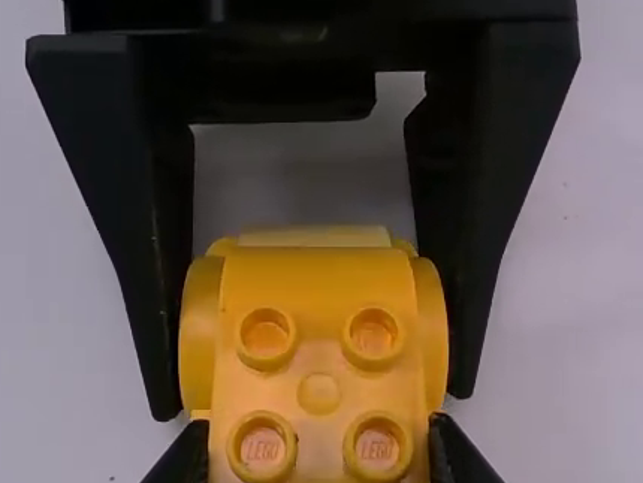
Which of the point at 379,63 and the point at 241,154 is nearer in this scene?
the point at 379,63

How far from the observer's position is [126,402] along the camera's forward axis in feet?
0.458

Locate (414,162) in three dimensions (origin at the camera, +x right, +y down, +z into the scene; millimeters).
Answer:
(26, -22, 164)

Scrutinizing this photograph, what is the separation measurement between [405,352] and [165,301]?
4.7 centimetres

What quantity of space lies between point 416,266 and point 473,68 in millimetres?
39

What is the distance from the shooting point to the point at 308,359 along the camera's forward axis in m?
0.094

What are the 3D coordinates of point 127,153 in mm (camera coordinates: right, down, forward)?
(-33, -15, 100)

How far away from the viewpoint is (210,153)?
0.567ft

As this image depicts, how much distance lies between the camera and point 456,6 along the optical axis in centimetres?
10.1

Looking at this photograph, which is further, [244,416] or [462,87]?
[462,87]

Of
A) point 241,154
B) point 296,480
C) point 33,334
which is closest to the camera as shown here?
point 296,480

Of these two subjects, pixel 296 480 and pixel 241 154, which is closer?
pixel 296 480

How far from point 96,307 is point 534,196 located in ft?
0.408

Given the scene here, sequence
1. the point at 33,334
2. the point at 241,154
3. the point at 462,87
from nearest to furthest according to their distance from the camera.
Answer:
1. the point at 462,87
2. the point at 33,334
3. the point at 241,154

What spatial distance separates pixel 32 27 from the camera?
0.637ft

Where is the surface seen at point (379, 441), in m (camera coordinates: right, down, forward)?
(0.009, 0.030, 0.088)

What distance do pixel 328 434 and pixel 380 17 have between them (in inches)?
2.74

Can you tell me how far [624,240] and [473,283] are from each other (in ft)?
0.229

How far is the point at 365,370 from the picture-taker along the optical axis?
0.305 ft

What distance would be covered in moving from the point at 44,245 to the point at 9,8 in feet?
0.316

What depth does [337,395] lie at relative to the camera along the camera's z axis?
9.1 cm

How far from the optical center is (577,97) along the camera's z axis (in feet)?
0.610

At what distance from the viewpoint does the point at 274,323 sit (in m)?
0.095
